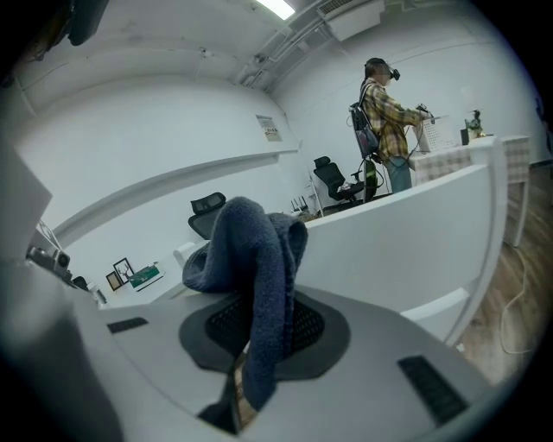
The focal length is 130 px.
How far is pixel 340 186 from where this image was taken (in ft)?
6.655

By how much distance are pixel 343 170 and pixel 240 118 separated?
1.960m

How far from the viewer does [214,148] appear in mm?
1339

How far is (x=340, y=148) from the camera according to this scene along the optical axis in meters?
2.037

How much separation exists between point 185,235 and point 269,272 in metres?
1.388

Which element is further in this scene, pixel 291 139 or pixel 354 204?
pixel 291 139

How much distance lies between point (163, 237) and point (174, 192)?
1.539 feet

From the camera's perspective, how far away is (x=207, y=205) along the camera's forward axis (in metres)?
1.184

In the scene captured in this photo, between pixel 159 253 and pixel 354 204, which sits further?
pixel 354 204

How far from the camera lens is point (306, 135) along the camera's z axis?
230.8 centimetres

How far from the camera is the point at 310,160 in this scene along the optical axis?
8.156ft

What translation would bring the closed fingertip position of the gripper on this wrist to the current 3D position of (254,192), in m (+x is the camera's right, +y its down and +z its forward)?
(-0.235, -0.447, 1.695)

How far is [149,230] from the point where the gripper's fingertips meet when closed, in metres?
1.399

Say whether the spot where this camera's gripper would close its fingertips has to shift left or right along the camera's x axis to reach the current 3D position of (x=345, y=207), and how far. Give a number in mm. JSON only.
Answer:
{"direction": "right", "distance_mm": 1347}

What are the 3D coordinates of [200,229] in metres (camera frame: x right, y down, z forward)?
(-0.606, 0.069, 1.028)

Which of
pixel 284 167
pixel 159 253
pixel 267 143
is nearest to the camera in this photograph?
pixel 159 253

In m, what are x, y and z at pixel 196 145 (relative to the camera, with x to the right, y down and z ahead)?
(-0.817, -0.824, 1.197)

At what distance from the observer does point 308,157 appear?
2.498 metres

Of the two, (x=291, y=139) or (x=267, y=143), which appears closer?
(x=267, y=143)

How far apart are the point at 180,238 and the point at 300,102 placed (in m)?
3.045

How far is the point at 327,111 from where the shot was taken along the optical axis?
184.6 centimetres

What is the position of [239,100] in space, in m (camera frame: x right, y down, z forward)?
(-0.523, -1.979, 1.667)

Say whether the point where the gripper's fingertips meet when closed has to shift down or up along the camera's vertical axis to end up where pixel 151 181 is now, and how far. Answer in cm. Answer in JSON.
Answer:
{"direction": "up", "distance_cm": 42.4}

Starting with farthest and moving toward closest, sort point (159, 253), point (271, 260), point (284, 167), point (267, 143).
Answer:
point (284, 167) > point (267, 143) > point (159, 253) > point (271, 260)

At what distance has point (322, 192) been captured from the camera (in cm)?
253.4

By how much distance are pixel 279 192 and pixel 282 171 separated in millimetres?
436

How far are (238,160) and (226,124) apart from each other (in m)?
0.520
